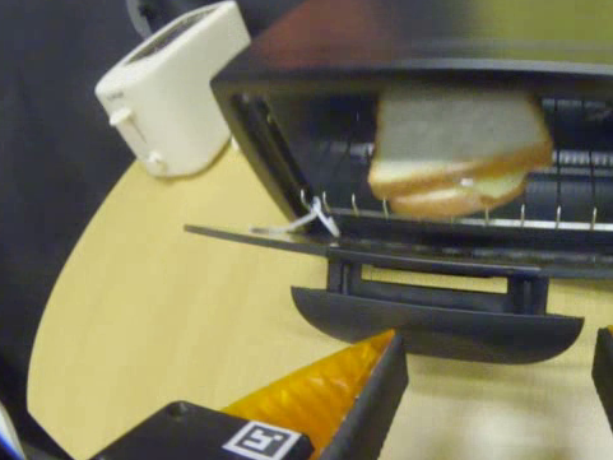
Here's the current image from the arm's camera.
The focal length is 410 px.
Question: Camera-to-point at (498, 417) range in cm? Format: JSON
Answer: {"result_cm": 21.0}

Question: Can you tell me which is farther away, the point at (520, 52) or the point at (309, 427)? Format: JSON
Answer: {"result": "point at (520, 52)"}

Question: Estimate the camera's range to the point at (165, 233). (Unit: cm) Format: JSON
Answer: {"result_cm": 44.8}

Question: What is the distance between the camera and the point at (226, 114) in cm? Format: JSON
Answer: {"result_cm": 23.1}

